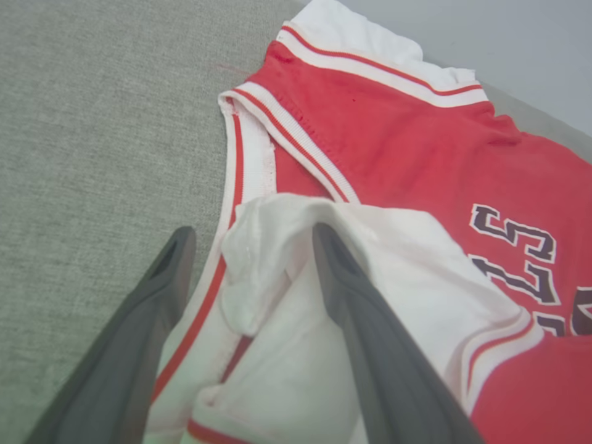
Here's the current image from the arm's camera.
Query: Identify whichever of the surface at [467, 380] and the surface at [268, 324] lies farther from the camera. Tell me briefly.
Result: The surface at [467, 380], I'd say.
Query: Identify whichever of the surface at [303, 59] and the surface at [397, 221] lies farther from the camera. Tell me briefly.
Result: The surface at [303, 59], I'd say.
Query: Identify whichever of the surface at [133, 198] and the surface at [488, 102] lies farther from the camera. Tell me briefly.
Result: The surface at [488, 102], I'd say.
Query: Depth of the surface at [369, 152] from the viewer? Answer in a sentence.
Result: I'd say 17 centimetres.
